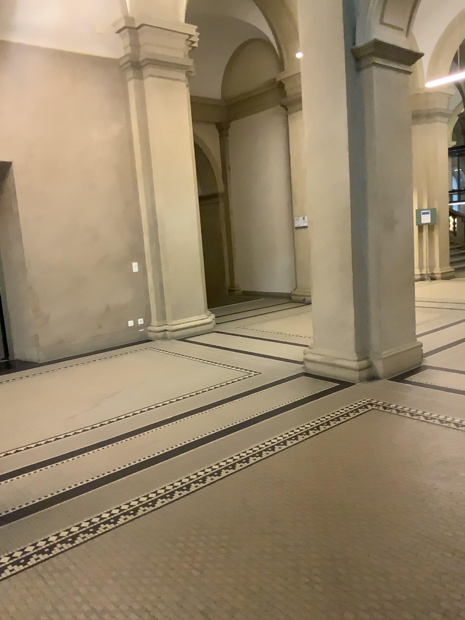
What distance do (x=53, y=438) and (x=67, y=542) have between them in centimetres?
160

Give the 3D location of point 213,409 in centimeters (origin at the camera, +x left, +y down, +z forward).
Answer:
(17, 96, 466)

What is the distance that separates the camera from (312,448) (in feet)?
12.0

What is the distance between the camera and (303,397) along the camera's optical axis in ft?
15.6

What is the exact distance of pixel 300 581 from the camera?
228cm

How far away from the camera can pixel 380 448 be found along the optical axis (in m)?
3.56

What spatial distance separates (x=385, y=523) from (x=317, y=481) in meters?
0.56

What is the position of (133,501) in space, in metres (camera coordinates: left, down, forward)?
(0.59, 1.19, 3.10)

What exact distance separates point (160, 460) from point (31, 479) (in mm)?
862

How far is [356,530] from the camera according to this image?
262 centimetres

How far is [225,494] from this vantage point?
10.2 ft

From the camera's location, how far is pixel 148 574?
7.87 feet

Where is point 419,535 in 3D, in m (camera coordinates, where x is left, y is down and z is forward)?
(-0.93, 1.15, 2.55)

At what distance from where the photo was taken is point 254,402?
4.76 m

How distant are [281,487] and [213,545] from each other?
2.24 ft

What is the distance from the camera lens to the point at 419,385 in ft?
15.5
